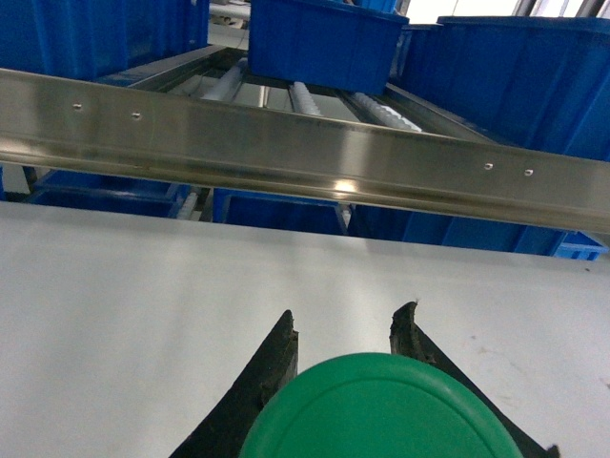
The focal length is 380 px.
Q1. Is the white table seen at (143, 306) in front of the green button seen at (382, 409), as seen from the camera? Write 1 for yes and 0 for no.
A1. 0

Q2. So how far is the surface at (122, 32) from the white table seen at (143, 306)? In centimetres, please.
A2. About 33.0 cm.

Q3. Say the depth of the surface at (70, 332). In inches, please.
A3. Maybe 14.1 in.

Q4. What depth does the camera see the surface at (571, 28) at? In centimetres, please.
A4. Looks like 45.3 cm.

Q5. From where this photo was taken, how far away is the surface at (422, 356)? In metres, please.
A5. About 0.075 m from the camera.

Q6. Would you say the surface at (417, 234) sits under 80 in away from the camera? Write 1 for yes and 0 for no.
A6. 1

